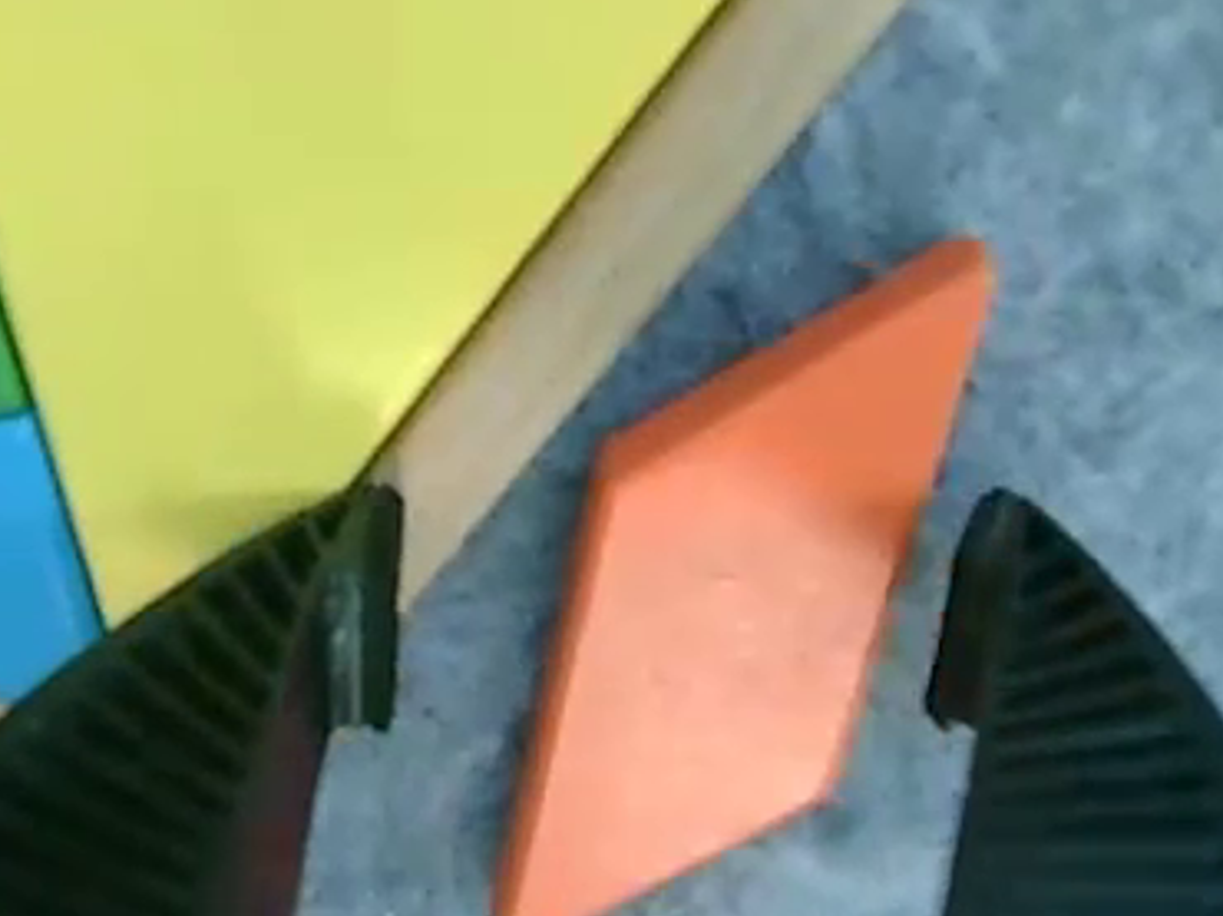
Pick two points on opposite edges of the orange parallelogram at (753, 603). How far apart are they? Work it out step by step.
Real span ≈ 2.6 cm
Endpoints: (578, 547), (877, 643)
Span in pixels = √((877 − 578)² + (643 − 547)²) = 314 px
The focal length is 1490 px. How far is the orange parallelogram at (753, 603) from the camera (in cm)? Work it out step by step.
Distance from the camera = focal length × real span / span in pixels = 1490 × 2.6 / 314 = 12.3 cm
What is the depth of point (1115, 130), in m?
0.107
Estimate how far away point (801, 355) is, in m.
0.110
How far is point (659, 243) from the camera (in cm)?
10.8
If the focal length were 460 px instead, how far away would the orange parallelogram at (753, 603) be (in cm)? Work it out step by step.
Distance from the camera = focal length × real span / span in pixels = 460 × 2.6 / 314 = 3.8 cm
